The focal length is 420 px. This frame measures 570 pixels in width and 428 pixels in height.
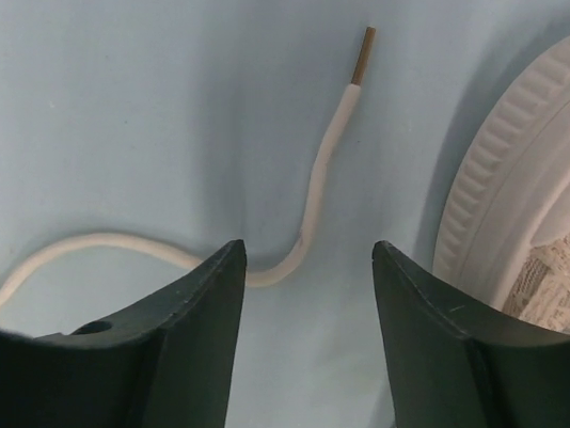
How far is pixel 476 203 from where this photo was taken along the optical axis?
0.423 ft

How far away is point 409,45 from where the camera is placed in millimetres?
137

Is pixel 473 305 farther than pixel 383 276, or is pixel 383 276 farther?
pixel 383 276

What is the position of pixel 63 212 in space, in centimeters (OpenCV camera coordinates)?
(-8.0, 0.0, 15.6)

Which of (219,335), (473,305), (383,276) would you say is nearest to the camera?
(473,305)

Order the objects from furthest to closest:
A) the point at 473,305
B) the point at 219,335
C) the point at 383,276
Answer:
1. the point at 383,276
2. the point at 219,335
3. the point at 473,305

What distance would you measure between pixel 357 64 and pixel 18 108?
0.12 metres

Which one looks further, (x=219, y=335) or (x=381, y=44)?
(x=381, y=44)

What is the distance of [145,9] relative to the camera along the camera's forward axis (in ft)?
0.44

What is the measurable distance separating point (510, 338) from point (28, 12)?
161 millimetres

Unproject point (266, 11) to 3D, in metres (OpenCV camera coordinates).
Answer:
(-0.006, -0.066, 0.134)

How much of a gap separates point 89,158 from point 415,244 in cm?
12.4

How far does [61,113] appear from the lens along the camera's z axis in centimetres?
14.5

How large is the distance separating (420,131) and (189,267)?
3.90 inches

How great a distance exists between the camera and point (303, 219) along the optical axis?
0.512 ft

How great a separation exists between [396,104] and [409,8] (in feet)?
0.10

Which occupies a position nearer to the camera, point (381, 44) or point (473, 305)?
point (473, 305)

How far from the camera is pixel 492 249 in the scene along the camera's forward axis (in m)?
0.12

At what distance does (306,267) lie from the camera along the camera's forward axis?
0.533 ft

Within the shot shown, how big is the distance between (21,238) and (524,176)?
17.2 cm

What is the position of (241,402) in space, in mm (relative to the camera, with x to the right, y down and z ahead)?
(-18, 81, 183)

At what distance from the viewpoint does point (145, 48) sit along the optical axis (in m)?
0.14

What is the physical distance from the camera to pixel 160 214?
156 millimetres
